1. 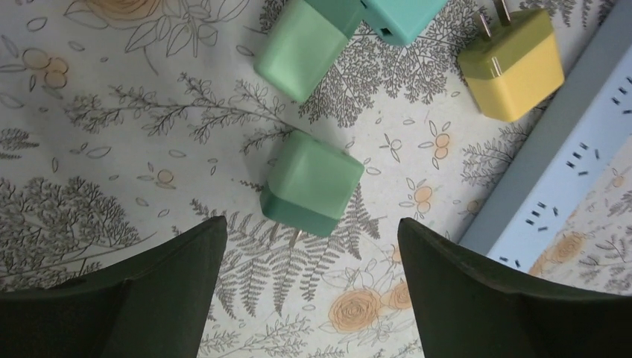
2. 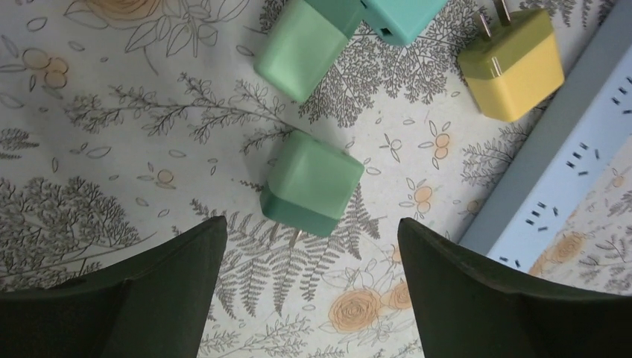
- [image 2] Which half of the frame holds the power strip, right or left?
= right
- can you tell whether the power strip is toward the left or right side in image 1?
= right
